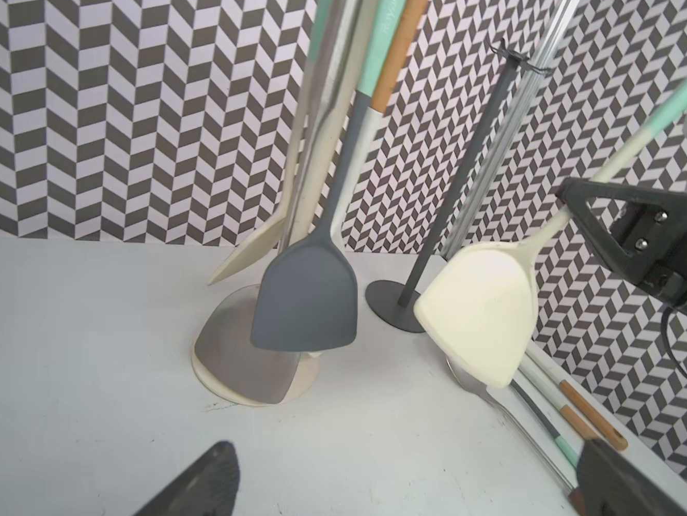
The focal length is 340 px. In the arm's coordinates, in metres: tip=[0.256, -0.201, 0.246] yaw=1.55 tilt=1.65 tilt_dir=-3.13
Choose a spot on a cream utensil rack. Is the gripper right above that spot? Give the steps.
Cream utensil rack: at (215, 379)
Going straight down, the gripper lands: below the picture
Gap right in the picture ≈ -0.102 m
Gap up in the picture ≈ 0.203 m
Picture right, in the arm's axes = (cos(yaw), sin(yaw)) = (cos(1.55), sin(1.55)) = (0.021, 1.000)
Picture up, in the arm's axes = (-sin(yaw), cos(yaw)) = (-1.000, 0.021)
Move = gap right × picture right + gap up × picture up = -0.102 × (0.021, 1.000) + 0.203 × (-1.000, 0.021) = (-0.205, -0.098) m
Goal = tip + move = (0.256, -0.201) + (-0.205, -0.098) = (0.051, -0.299) m
Distance to move = √((-0.205)² + (-0.098)²) = 0.227 m
Lined up (within 0.02 m)? 0.227 ≥ 0.02, so no
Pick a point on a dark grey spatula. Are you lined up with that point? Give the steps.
Dark grey spatula: at (305, 299)
Going straight down, the gripper lands: below the picture
Gap right in the picture ≈ -0.042 m
Gap up in the picture ≈ 0.203 m
Picture right, in the arm's axes = (cos(yaw), sin(yaw)) = (cos(1.55), sin(1.55)) = (0.021, 1.000)
Picture up, in the arm's axes = (-sin(yaw), cos(yaw)) = (-1.000, 0.021)
Move = gap right × picture right + gap up × picture up = -0.042 × (0.021, 1.000) + 0.203 × (-1.000, 0.021) = (-0.204, -0.038) m
Goal = tip + move = (0.256, -0.201) + (-0.204, -0.038) = (0.052, -0.239) m
Distance to move = √((-0.204)² + (-0.038)²) = 0.208 m
Lined up (within 0.02 m)? 0.208 ≥ 0.02, so no
